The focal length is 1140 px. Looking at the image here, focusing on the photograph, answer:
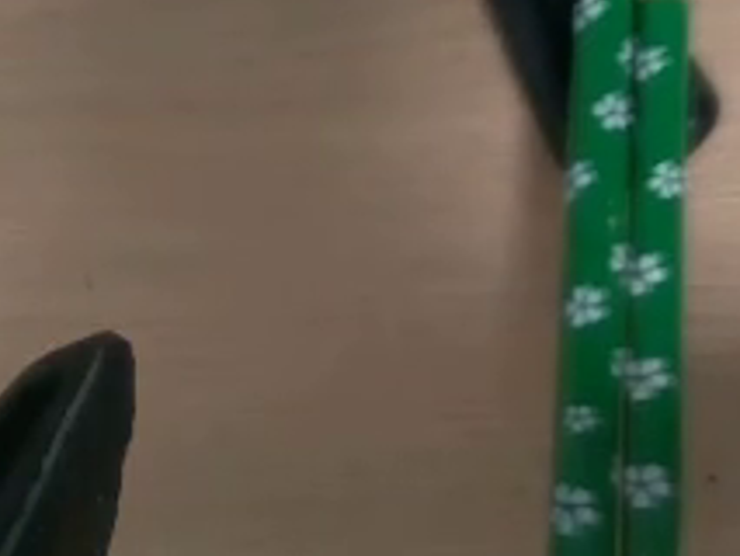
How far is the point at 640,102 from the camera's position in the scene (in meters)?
0.158

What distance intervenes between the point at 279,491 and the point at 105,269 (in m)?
0.044

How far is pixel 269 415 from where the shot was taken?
0.171 metres

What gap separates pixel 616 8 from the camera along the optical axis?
0.534 feet

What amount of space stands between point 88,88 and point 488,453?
85 mm

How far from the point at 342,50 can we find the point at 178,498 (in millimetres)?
74

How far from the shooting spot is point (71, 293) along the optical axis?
0.587 feet

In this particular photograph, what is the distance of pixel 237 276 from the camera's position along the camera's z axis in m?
0.177

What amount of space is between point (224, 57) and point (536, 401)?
0.073 meters

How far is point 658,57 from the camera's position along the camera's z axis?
0.160 m

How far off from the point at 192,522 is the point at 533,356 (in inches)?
2.20

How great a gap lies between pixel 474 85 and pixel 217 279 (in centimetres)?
5.0

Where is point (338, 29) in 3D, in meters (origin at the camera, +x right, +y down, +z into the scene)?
(-0.004, -0.039, 0.185)

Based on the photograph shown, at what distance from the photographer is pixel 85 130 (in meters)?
0.185

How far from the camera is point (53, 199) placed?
7.20 inches

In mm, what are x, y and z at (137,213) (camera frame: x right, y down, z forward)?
(-35, -9, 181)

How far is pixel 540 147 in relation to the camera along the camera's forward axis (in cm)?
17.6

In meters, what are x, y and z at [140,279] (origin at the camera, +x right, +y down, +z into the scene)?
(-0.034, 0.001, 0.178)
